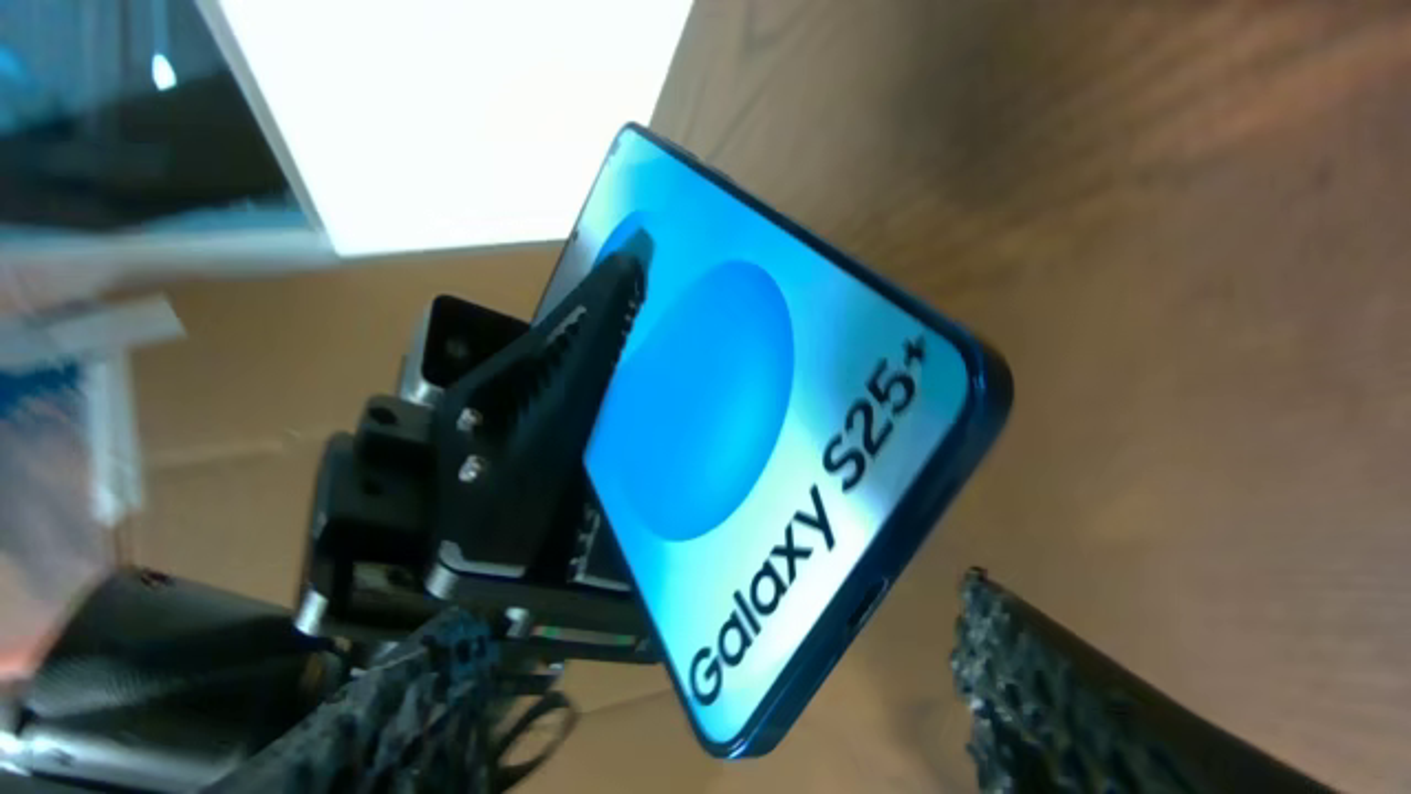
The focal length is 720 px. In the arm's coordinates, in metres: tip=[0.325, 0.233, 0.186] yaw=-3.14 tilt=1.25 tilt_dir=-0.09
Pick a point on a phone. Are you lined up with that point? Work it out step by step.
Phone: at (805, 404)
Going straight down, the gripper lands at: (809, 631)
Error right in the image: about -0.021 m
Error up in the image: about 0.025 m
Image right, in the arm's axes = (cos(yaw), sin(yaw)) = (cos(-3.14), sin(-3.14)) = (-1.000, -0.002)
Image up, in the arm's axes = (-sin(yaw), cos(yaw)) = (0.002, -1.000)
Move = error right * image right + error up * image up = -0.021 * (-1.000, -0.002) + 0.025 * (0.002, -1.000) = (0.021, -0.025) m
Goal = tip + move = (0.325, 0.233) + (0.021, -0.025) = (0.346, 0.208) m
Length of the move = sqrt(0.021^2 + (-0.025)^2) = 0.033 m
Lined up (within 0.02 m)? 0.033 >= 0.02, so no
